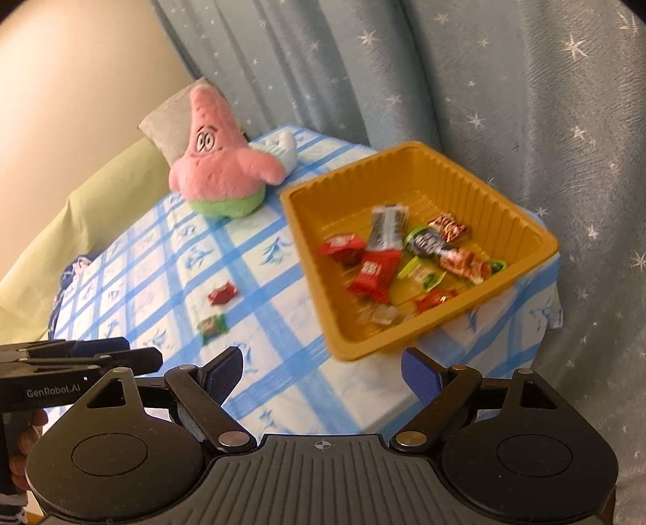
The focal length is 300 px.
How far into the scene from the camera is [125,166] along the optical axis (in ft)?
4.124

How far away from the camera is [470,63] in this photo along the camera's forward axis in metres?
0.311

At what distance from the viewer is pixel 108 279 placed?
59.2 cm

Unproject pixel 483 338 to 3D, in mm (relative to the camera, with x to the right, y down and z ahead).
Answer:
(154, 56, 254)

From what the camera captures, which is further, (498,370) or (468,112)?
(468,112)

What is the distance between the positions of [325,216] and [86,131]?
1.638 meters

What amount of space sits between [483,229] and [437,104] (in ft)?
0.890

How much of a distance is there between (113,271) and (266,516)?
2.497ft

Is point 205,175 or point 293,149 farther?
point 293,149

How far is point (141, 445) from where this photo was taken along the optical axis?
4.8 centimetres

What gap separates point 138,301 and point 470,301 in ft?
1.719

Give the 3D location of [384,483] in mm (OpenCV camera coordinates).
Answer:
(11, 37, 44)

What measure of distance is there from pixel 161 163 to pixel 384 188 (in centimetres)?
137.2

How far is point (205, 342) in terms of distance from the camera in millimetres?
353

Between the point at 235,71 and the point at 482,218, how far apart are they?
1.063m

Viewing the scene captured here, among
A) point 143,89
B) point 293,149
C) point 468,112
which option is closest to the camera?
point 468,112

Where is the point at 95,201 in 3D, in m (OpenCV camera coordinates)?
(-1.184, -0.409, 1.217)

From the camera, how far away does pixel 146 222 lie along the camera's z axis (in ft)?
2.349

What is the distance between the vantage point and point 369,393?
9.68 inches

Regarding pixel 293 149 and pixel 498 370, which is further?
pixel 293 149

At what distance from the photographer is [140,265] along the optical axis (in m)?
0.564

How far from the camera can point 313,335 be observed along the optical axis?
1.008 ft

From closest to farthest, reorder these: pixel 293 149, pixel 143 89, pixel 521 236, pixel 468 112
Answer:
1. pixel 521 236
2. pixel 468 112
3. pixel 293 149
4. pixel 143 89
